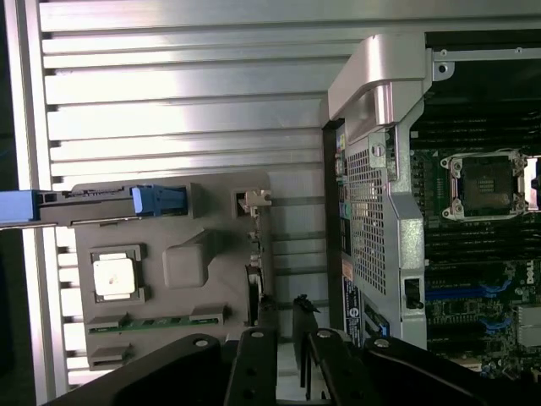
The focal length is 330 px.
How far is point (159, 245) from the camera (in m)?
0.371
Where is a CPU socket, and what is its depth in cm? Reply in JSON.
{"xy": [491, 189], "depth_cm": 36.6}
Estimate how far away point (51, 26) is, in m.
0.370
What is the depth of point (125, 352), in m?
0.360
